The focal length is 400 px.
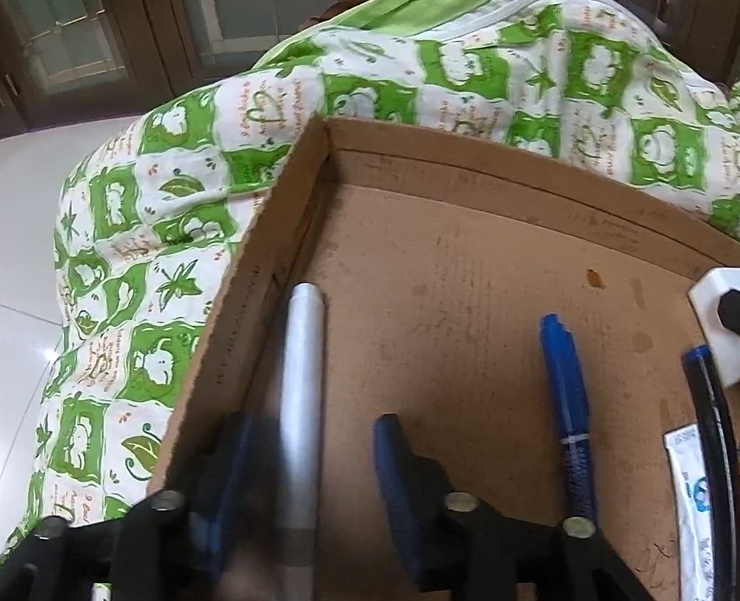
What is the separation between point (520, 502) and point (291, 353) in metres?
0.097

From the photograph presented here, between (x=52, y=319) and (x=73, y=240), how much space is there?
0.706 metres

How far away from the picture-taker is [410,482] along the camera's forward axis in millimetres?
85

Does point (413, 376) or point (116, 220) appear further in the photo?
point (116, 220)

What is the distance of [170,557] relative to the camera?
0.192ft

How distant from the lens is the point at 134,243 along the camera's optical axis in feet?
0.627

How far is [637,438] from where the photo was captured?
132 mm

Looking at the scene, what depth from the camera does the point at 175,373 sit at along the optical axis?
0.144m

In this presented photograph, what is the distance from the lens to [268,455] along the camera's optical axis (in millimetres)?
124

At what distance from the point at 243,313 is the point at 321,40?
14.9 centimetres

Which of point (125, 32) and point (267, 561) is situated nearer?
point (267, 561)

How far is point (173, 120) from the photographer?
17.1cm

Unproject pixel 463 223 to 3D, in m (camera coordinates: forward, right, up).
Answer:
(0.182, 0.044, 0.036)

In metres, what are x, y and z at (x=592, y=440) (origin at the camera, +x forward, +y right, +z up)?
(0.132, 0.088, -0.052)

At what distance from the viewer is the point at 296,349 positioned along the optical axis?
0.442 feet

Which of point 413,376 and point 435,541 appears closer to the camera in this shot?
point 435,541

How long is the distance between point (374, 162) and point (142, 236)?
12.7cm
